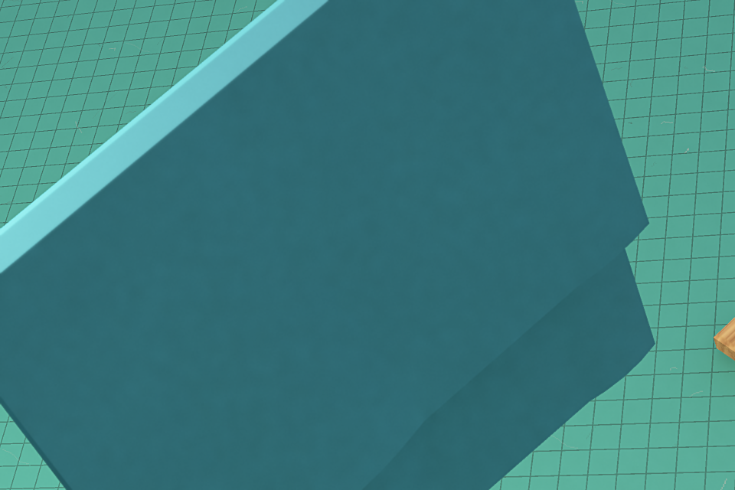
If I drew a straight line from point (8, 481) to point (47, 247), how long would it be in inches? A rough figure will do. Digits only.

19

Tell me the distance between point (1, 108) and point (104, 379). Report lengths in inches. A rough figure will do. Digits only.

24

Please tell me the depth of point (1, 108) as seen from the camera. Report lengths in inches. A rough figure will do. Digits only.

43

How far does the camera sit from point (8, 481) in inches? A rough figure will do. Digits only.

37

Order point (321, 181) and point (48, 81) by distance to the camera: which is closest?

point (321, 181)

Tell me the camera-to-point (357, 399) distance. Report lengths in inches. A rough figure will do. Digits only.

22

